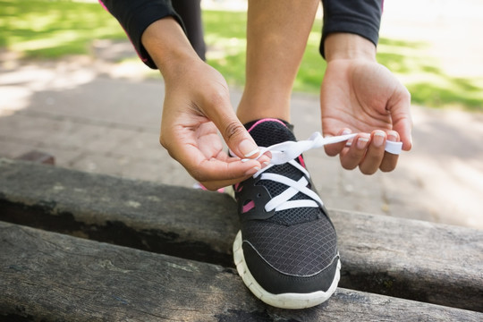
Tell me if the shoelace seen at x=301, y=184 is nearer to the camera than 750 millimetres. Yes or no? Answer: Yes.
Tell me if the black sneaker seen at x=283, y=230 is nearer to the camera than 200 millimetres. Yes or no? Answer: No.
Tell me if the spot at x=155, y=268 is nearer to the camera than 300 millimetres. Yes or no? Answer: No.
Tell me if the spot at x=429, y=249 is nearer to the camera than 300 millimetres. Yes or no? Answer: No.
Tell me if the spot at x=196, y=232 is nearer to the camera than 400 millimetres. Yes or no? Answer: No.
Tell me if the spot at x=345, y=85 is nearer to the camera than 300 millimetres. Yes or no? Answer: No.
